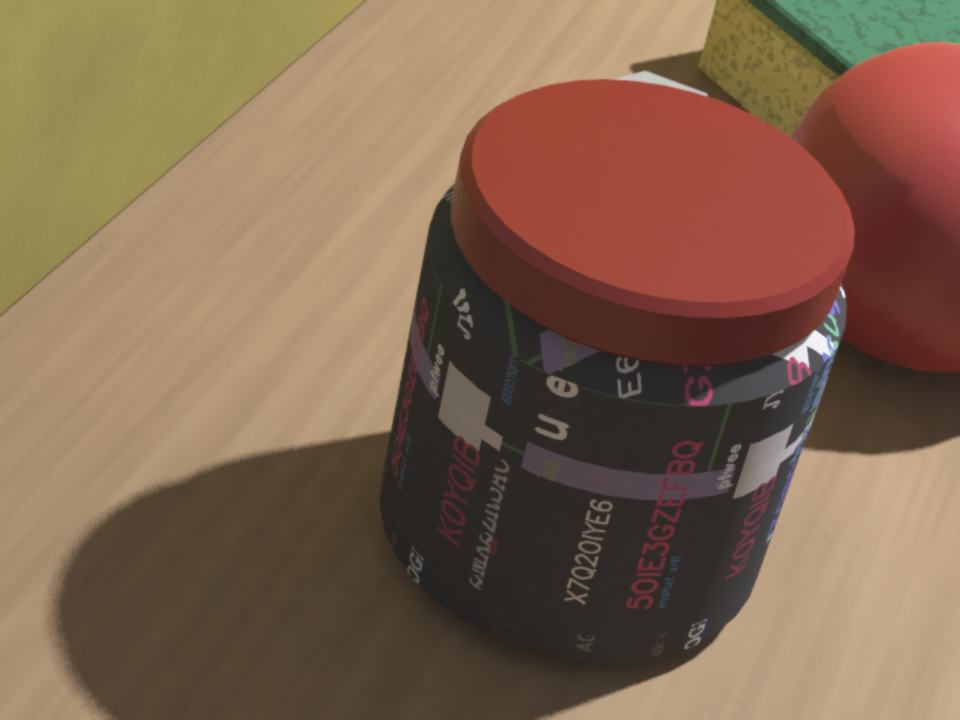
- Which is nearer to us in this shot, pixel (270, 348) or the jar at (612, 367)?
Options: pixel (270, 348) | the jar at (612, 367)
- the jar at (612, 367)
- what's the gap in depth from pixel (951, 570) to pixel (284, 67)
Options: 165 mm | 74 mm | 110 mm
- 110 mm
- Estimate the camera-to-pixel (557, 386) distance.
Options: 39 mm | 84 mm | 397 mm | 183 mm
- 397 mm
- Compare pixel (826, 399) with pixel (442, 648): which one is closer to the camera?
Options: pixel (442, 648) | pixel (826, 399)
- pixel (442, 648)
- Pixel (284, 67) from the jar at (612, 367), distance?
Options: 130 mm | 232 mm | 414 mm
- 232 mm
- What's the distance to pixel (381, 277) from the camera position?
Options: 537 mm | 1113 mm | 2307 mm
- 537 mm
